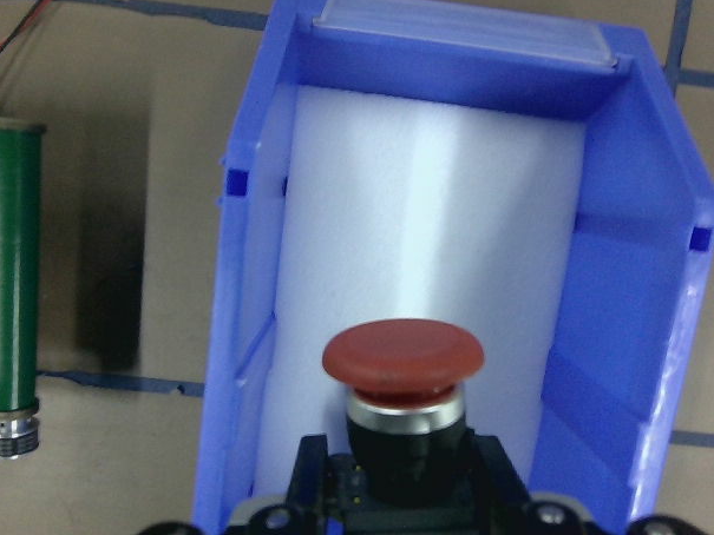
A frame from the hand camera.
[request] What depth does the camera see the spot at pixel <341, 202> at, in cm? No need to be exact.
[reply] 33cm
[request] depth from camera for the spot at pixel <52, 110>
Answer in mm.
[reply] 346mm
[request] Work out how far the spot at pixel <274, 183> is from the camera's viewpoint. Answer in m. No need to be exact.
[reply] 0.28m
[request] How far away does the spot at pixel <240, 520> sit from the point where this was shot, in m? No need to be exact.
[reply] 0.11m
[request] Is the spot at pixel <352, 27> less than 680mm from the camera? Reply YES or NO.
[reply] YES
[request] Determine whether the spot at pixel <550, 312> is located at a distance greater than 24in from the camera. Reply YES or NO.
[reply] NO
